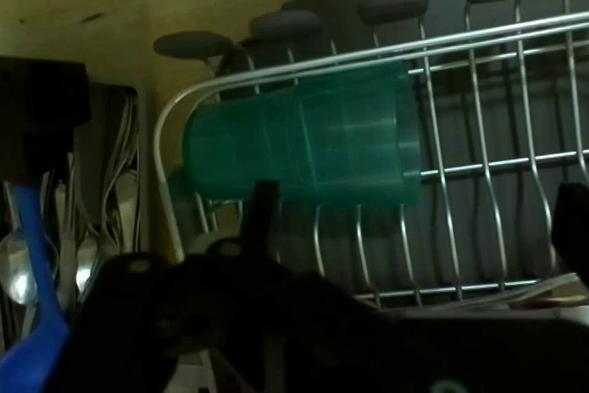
Operator: will need to grip the green cup near column 322, row 134, how wide is it
(A) 0.12m (B) 0.07m (C) 0.04m (D) 0.03m
Robot: B
Operator: What's the depth of the green cup near column 322, row 134 in this frame?
(A) 0.30m (B) 0.47m
Robot: A
Operator: What is the longest dimension of the green cup near column 322, row 134?
(A) 0.09m (B) 0.15m
Robot: B
